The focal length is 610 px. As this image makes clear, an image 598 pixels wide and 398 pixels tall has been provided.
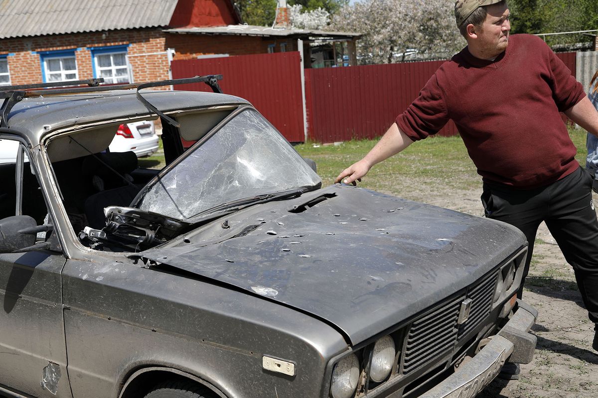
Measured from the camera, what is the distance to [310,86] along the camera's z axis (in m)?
15.2

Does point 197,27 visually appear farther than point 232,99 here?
Yes

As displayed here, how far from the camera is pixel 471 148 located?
362 centimetres

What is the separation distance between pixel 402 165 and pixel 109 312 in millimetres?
9535

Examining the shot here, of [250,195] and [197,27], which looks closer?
[250,195]

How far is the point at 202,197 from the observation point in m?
3.27

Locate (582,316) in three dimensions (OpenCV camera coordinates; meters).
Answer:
(2.17, 0.90, 4.64)

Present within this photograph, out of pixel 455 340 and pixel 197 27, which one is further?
pixel 197 27

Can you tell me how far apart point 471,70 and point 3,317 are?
2814 millimetres

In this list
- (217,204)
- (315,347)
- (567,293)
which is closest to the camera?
(315,347)

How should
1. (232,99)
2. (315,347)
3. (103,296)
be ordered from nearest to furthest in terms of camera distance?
(315,347)
(103,296)
(232,99)

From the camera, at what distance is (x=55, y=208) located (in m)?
2.85

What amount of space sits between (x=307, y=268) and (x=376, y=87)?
514 inches

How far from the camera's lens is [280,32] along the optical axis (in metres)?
19.3

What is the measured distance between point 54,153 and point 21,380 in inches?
46.1

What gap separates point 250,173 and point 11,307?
4.71ft

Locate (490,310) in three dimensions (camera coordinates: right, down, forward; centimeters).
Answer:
(94, 55, 297)

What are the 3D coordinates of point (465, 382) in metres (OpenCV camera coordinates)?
(0.68, 0.75, 2.47)

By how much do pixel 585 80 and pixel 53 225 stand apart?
47.7 feet

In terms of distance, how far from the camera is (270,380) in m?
2.14

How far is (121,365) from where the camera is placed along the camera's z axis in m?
2.51

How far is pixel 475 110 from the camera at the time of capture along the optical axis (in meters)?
3.45

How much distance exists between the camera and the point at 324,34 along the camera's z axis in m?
20.1
